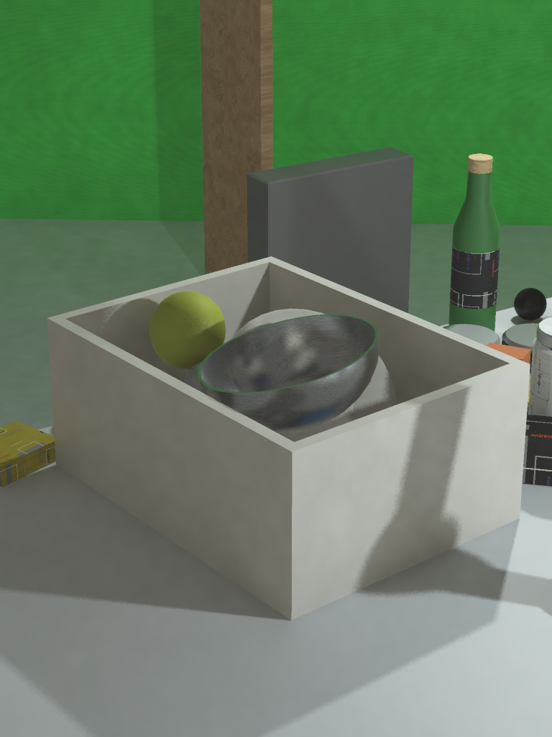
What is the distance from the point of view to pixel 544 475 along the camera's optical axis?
168.7 centimetres

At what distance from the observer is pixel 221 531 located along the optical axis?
150.9 cm

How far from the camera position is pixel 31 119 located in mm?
4947

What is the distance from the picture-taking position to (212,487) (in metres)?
1.503

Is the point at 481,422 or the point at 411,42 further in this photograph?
the point at 411,42

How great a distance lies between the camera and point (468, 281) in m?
2.035

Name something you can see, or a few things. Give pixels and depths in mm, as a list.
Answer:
- bowl (292, 365): 1619 mm
- ball (530, 304): 2093 mm

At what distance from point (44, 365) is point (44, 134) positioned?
119.4 centimetres

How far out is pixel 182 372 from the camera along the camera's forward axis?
1.795m

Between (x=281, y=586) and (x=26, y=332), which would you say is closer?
(x=281, y=586)

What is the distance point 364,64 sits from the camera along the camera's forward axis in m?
4.835

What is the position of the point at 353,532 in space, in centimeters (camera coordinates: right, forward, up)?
(7.1, 147.1, -15.0)

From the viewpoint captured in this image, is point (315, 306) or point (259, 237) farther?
point (259, 237)

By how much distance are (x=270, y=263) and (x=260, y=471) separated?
0.446 metres

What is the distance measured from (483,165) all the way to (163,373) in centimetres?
63.1

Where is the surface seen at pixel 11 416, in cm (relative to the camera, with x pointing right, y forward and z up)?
(-61.6, 374.6, -11.1)

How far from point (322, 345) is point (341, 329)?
0.028 m

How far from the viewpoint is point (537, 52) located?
4.799m
